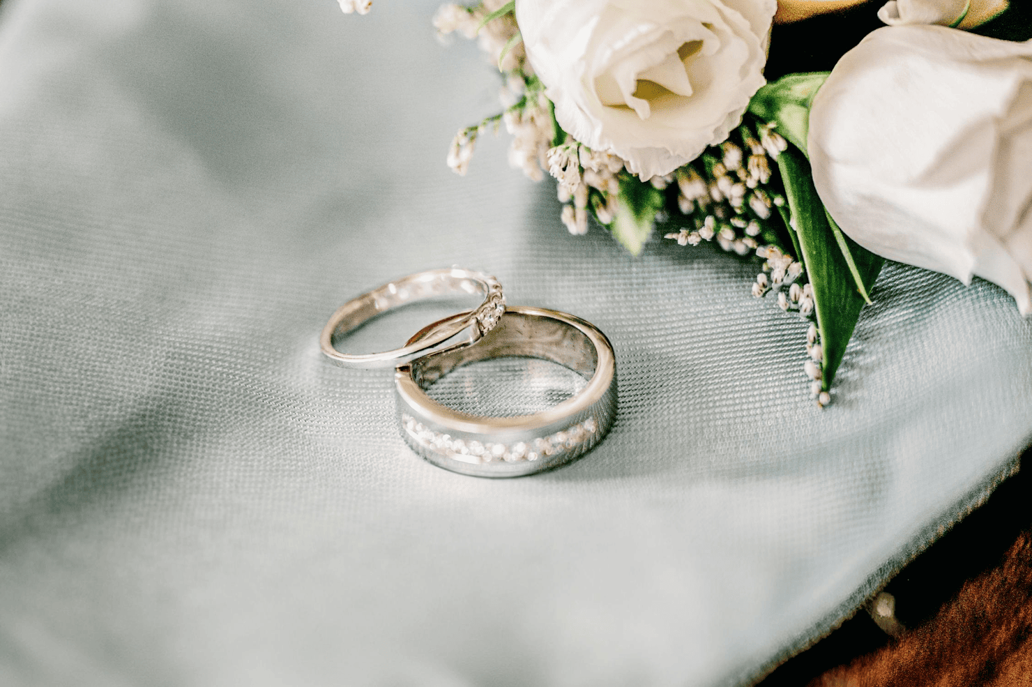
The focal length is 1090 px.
Measure the women's engagement ring near [412, 295] for me, longest side. Tell me briefly.
Roughly 2 cm.
How long is the row of small diamonds near [503, 449] in reality? Tell me briefly.
Roughly 2 cm.
How much distance lies between the row of small diamonds near [503, 449] and the women's engagement ring near [412, 295], point to point? Tell me briefly.
I'd say 3 cm.
Between the row of small diamonds near [503, 449] and the women's engagement ring near [412, 295], which is further from where the shot was taken? Tell me briefly.
It's the women's engagement ring.
